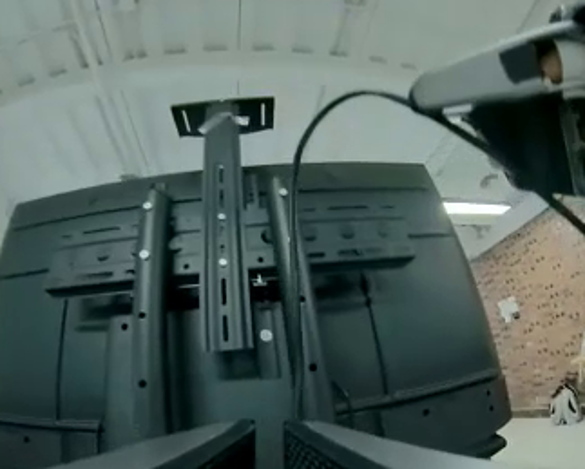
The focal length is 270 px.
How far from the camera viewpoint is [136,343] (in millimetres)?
297

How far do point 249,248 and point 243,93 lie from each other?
5.516ft

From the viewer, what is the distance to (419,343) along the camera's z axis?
1.513 feet

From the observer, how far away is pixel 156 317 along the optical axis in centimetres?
32.4

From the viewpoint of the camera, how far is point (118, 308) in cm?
44.0

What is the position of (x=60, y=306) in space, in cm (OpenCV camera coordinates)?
(-46.5, 12.7, 42.8)

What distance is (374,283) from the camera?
52.0cm

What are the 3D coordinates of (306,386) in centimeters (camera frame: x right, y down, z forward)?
(1.9, 17.9, 29.2)

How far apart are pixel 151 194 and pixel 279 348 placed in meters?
0.33

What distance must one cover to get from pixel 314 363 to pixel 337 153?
2274mm

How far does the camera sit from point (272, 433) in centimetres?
32.9

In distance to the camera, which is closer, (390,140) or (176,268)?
(176,268)

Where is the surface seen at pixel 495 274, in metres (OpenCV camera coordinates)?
(2.925, 0.462, 3.464)

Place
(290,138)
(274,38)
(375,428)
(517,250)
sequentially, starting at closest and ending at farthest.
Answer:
(375,428), (274,38), (290,138), (517,250)

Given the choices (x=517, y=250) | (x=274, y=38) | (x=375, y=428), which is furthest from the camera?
(x=517, y=250)

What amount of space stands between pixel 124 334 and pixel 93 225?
0.29 metres

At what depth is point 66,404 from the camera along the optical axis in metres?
0.33

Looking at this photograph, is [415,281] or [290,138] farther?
[290,138]

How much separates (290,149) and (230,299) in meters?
2.06

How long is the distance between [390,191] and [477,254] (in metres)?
4.06

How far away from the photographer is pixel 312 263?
435 mm

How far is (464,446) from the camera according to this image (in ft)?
1.12

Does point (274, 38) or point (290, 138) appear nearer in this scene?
point (274, 38)
